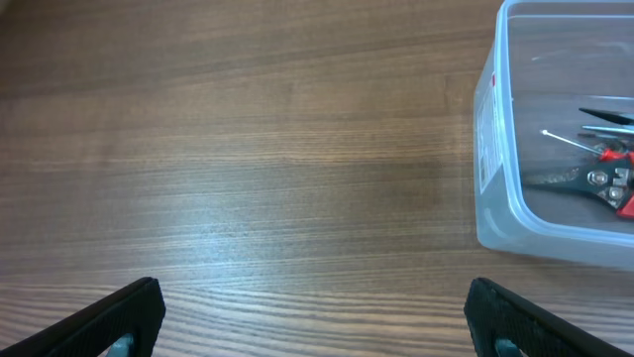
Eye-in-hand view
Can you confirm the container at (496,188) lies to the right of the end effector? yep
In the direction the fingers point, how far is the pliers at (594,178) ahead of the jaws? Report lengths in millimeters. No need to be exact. about 175 mm
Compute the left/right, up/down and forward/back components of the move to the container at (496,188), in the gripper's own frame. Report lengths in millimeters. right by 121 mm, down by 28 mm and forward by 120 mm
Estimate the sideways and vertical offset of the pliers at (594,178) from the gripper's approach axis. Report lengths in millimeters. right by 238 mm and down by 47 mm
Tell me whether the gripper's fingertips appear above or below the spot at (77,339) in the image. above
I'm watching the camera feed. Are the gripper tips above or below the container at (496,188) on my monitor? below
